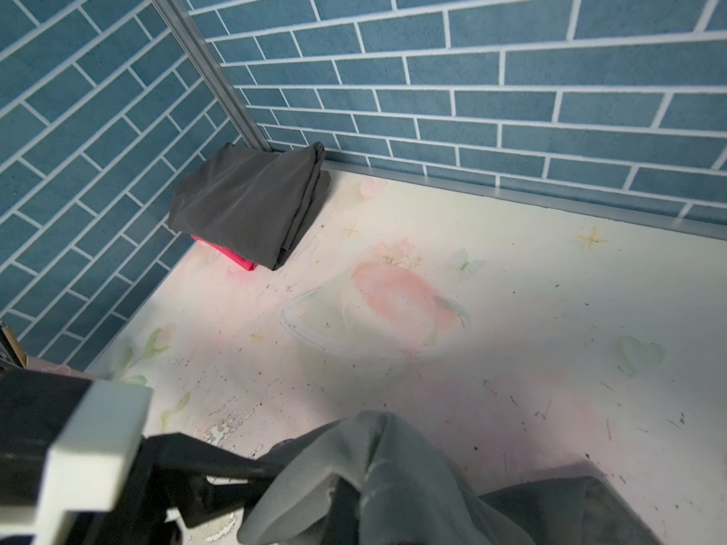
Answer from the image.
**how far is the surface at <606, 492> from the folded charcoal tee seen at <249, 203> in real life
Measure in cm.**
Just about 57.5 cm.

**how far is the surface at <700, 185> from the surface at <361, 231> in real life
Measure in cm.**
Just about 41.3 cm.

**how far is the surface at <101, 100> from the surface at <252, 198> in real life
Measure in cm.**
Just about 28.3 cm.

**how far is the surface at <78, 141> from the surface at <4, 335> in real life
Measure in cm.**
Just about 29.8 cm.

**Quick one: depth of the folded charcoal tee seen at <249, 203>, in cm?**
The depth is 54.2 cm.

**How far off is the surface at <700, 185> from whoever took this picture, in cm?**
I'd say 34.6 cm.

